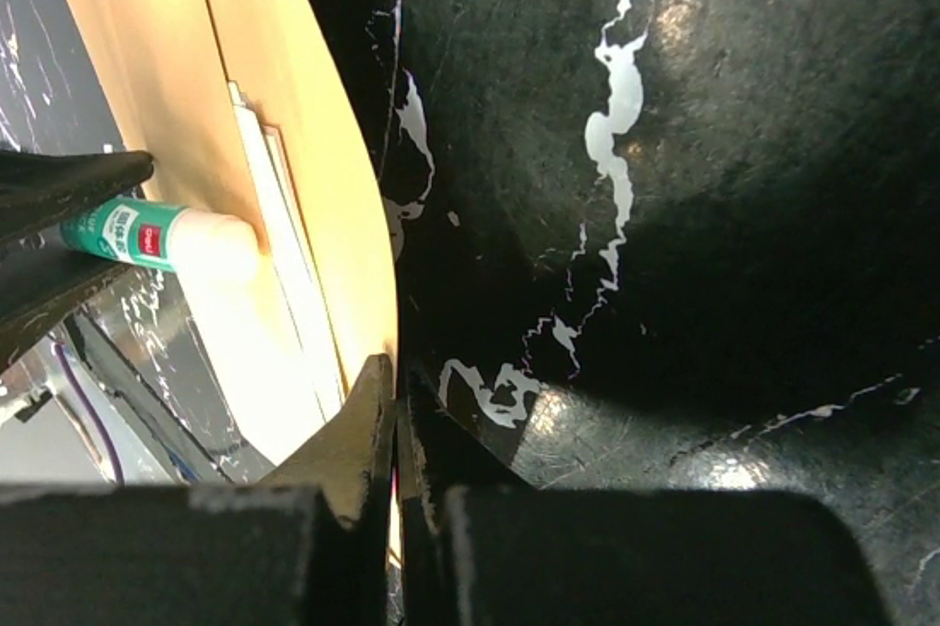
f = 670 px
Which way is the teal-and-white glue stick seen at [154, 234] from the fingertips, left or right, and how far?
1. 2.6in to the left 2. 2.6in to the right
1

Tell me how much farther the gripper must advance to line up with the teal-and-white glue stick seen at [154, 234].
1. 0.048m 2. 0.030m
1

